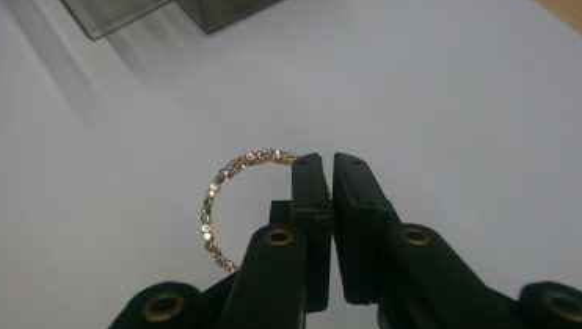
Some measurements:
the surface at (364, 86) depth (metres): 0.24
foreground pick, the surface at (443, 27) vs the surface at (524, 176): surface at (524, 176)
distance the surface at (99, 50) to the surface at (364, 86) (metres): 0.19
distance to the surface at (432, 10) minus distance to the surface at (145, 58) (metres): 0.05
the surface at (99, 50) depth estimate (metres): 0.23
